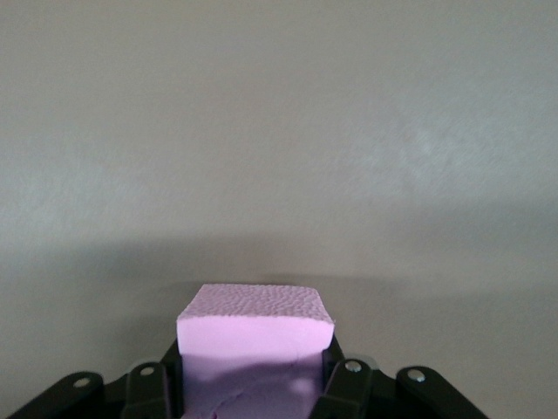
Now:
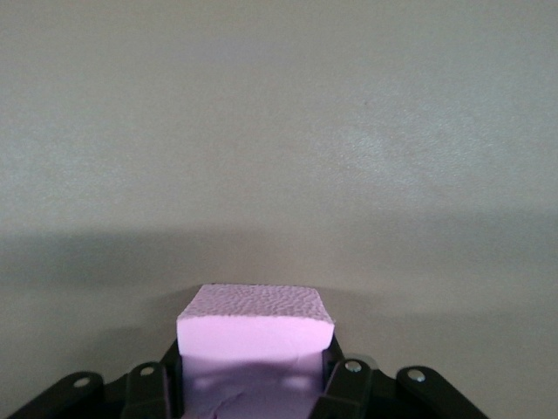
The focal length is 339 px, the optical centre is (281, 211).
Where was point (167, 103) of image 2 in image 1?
[212, 213]
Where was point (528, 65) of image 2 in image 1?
[506, 164]
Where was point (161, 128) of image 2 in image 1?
[209, 233]
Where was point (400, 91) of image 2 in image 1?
[399, 192]
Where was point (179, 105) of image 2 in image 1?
[221, 213]
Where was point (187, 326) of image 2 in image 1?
moved
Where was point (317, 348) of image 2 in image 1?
moved
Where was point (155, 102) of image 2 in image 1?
[203, 212]
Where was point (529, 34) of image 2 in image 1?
[505, 139]
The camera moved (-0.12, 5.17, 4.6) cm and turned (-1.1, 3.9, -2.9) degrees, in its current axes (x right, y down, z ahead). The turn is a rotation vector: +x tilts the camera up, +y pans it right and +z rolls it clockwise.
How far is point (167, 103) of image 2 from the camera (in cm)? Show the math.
In image 1: (212, 213)
Lens distortion: small
Without the rotation = (212, 213) rotated by (1.1, -3.9, 2.9) degrees = (188, 202)
Disparity in y = 202 - 103 = 99 px
Pixels from centre = 202 - 211 = -9 px
Depth = (focal length * move down - pixels from centre * move ahead) / disparity = (339 * 5.17 - (-9) * 4.6) / 99 = (1752.63 - (-41.4)) / 99 = 1794.03 / 99 = 18.1 cm
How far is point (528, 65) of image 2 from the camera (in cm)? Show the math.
In image 1: (506, 164)
Lens distortion: small
Without the rotation = (506, 164) rotated by (1.1, -3.9, 2.9) degrees = (477, 170)
Disparity in y = 170 - 65 = 105 px
Pixels from centre = 170 - 211 = -41 px
Depth = (focal length * move down - pixels from centre * move ahead) / disparity = (339 * 5.17 - (-41) * 4.6) / 105 = (1752.63 - (-188.6)) / 105 = 1941.23 / 105 = 18.5 cm
